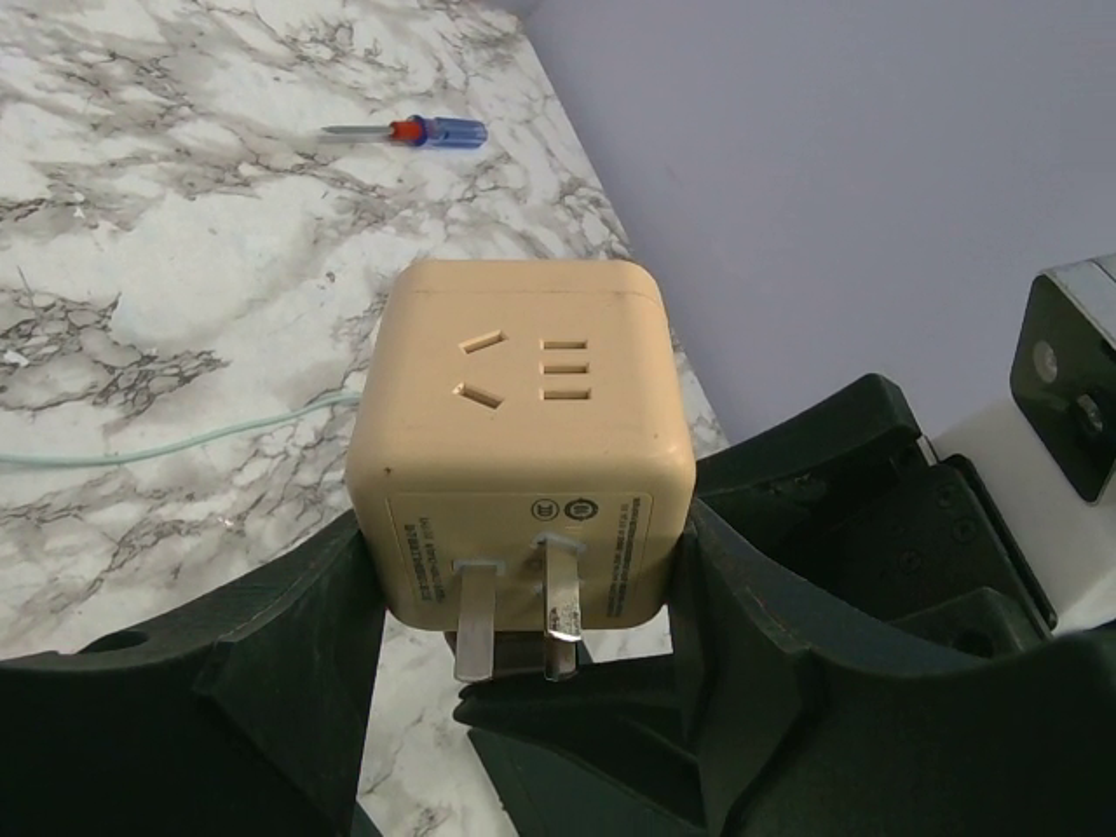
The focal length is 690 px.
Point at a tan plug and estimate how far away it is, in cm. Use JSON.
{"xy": [520, 466], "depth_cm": 10.6}
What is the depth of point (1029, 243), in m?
0.65
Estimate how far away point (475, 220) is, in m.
0.59
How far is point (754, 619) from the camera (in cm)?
8.7
